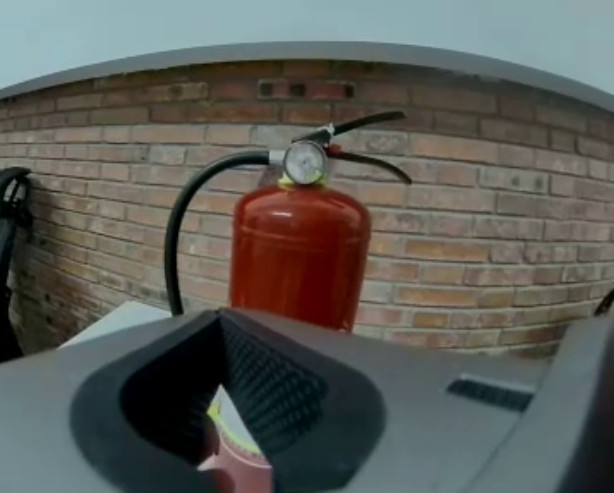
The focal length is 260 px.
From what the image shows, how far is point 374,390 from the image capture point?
69 mm

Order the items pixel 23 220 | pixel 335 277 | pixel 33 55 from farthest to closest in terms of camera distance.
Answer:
pixel 23 220, pixel 33 55, pixel 335 277

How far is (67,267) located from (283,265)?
924 millimetres

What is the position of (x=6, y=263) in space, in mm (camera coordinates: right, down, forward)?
(-771, 107, 403)

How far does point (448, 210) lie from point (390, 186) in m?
0.16

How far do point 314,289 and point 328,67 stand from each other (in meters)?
0.55

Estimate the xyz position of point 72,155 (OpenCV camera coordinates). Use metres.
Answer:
(-0.736, -0.264, 0.566)

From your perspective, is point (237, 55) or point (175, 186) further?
point (175, 186)

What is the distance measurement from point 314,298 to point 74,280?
924 mm

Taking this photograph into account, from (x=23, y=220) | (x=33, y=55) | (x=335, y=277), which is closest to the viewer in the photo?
(x=335, y=277)

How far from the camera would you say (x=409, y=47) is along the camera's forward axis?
1.350 ft

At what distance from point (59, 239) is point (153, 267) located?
0.42 meters

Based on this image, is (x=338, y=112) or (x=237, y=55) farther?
(x=338, y=112)

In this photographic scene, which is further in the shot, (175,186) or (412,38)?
(175,186)

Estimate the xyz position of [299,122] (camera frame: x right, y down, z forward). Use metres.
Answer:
(-0.006, -0.284, 0.569)

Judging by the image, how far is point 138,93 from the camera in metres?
0.53

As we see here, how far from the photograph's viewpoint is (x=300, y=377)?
7.7 cm

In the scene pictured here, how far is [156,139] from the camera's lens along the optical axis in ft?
1.86

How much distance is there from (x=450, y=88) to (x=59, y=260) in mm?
1310

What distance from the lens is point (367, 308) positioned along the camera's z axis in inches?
27.15

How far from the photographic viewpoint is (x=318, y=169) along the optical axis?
213mm

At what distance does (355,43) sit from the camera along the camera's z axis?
40.9 centimetres

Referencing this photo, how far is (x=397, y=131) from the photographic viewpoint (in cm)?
58.0
